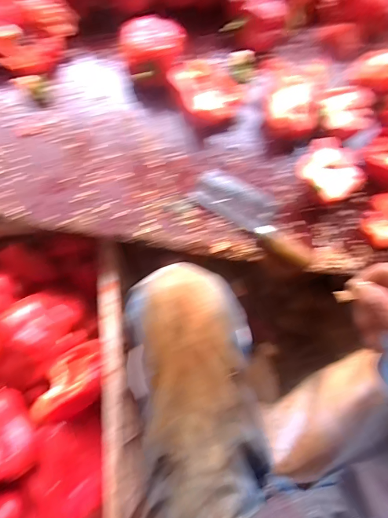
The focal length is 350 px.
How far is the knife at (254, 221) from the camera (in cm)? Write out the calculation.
Edges: (197, 179), (311, 253)
Actual span parallel to the image plane ≈ 21.5 cm
Span in the image = √((311 - 197)² + (253 - 179)²) = 136 px
Depth = focal length · actual span / span in the image = 350 · 21.5 / 136 = 55.3 cm
